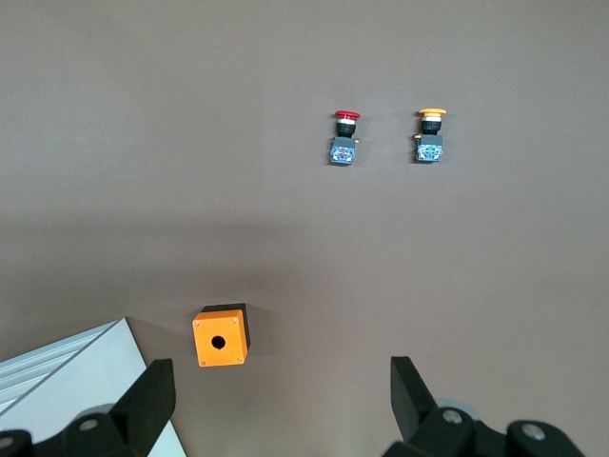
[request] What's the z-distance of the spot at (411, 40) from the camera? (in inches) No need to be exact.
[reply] ~22 inches
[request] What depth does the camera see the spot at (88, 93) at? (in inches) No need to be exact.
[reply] ~23 inches
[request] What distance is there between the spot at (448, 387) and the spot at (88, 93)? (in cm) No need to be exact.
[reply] ~77 centimeters
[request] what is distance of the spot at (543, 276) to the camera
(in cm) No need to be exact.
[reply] ~60 centimeters
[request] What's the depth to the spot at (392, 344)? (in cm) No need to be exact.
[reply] ~63 centimeters
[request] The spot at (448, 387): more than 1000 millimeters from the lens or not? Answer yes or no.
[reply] no
